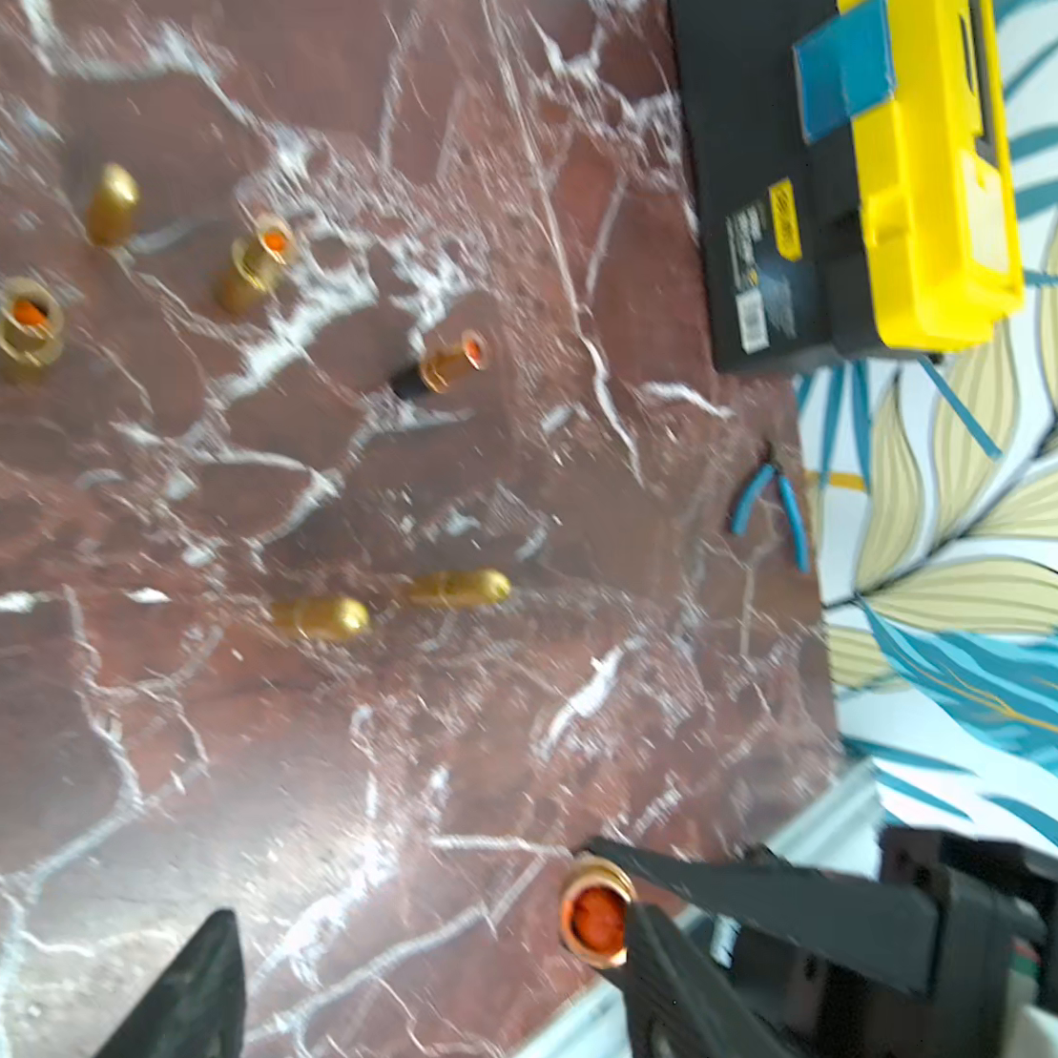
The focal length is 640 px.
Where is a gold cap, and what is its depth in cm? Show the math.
Position in the image: (114, 197)
Opposite edges: (104, 246), (123, 169)
Apparent size = sqrt((123 - 104)^2 + (246 - 169)^2) = 79 px
Physical size: about 3.3 cm
Distance from the camera = focal length * physical size / apparent size = 640 * 3.3 / 79 = 26.7 cm
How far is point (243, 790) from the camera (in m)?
0.31
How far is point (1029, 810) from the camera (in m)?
0.61
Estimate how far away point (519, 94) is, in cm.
44.4
